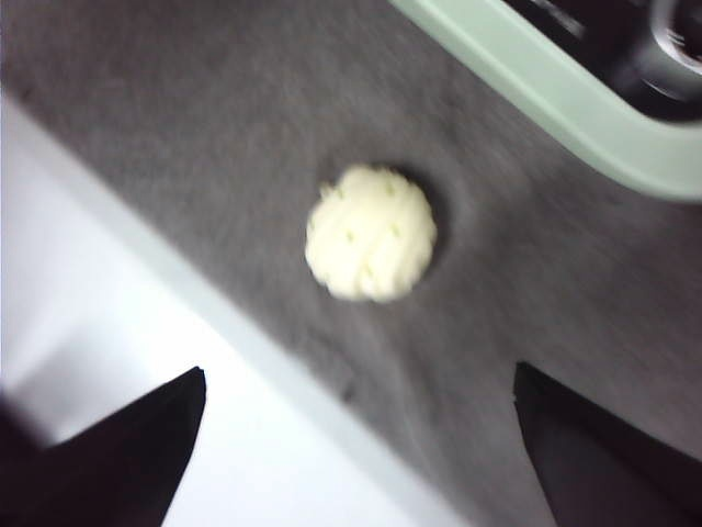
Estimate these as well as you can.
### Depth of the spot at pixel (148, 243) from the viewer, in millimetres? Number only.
245

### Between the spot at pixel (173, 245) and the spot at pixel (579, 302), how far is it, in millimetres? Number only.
189

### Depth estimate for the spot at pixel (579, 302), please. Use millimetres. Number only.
212

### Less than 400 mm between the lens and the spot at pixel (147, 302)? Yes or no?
yes

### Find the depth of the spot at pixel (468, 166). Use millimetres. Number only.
217

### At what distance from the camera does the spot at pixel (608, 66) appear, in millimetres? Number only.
155

